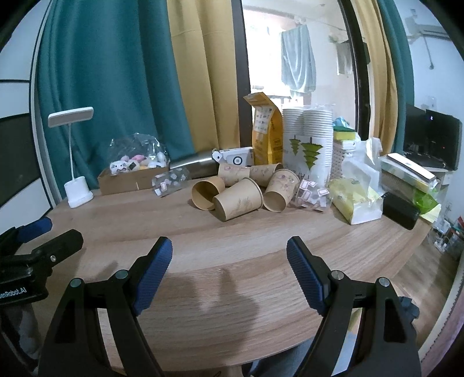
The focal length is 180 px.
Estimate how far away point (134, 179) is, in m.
0.52
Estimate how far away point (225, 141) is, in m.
0.61
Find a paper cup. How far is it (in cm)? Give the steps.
Position in the image: (242, 198)
Edges: (214, 207), (260, 189)
Apparent size = √((260 − 214)² + (207 − 189)²) = 49 px
True size ≈ 10.0 cm
Distance = focal length × true size ÷ apparent size = 180 × 10.0 ÷ 49 = 36.7 cm
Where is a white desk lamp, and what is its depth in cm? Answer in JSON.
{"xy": [78, 192], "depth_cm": 45.4}
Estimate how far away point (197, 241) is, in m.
0.31
